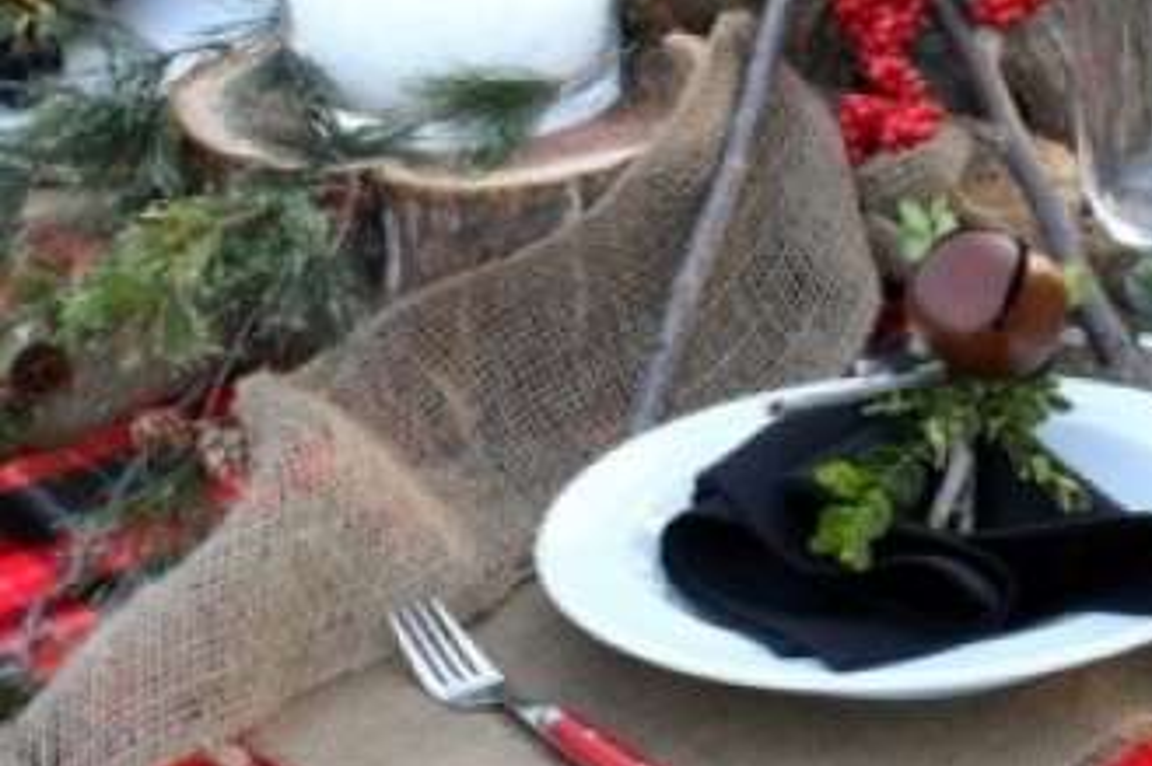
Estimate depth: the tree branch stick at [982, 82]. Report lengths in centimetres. 220 centimetres.
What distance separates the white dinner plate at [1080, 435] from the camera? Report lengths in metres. The depth is 1.99 metres.
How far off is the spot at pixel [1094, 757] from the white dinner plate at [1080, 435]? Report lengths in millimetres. About 162 millimetres, straight-line.
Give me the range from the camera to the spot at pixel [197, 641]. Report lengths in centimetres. I'd estimate 190 centimetres.
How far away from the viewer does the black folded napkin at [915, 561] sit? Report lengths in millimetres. Around 1896 millimetres.
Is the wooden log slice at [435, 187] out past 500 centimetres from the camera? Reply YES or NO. NO.
